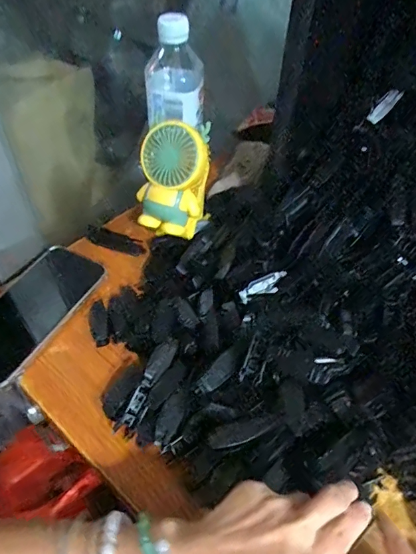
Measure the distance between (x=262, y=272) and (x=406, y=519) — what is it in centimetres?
22.9

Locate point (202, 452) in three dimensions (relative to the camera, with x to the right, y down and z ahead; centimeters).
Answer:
(-0.4, 13.9, 33.0)

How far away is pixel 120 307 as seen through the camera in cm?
44.0

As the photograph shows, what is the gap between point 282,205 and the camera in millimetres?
455

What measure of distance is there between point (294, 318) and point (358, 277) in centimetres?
8.1

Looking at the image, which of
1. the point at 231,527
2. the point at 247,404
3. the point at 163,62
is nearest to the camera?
the point at 231,527

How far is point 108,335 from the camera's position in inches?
16.56

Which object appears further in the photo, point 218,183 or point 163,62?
point 218,183

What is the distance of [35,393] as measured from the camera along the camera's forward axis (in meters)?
0.378

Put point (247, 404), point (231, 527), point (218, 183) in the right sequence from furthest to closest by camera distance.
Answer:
point (218, 183) > point (247, 404) > point (231, 527)

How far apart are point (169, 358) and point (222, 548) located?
0.167 metres

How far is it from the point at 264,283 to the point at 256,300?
1.8cm

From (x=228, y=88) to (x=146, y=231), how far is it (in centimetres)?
72.9

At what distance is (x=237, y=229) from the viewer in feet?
1.498

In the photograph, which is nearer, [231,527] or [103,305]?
[231,527]

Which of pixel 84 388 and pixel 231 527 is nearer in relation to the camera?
pixel 231 527

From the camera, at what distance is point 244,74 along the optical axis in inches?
42.50

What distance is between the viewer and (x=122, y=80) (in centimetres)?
78.1

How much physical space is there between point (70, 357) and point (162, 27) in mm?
352

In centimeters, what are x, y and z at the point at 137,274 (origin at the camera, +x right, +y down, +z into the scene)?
(-8.1, -0.3, 48.5)

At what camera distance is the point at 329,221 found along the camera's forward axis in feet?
1.389

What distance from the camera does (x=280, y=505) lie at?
0.253 metres

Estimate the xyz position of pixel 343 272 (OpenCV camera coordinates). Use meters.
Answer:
(0.126, -0.004, 0.390)
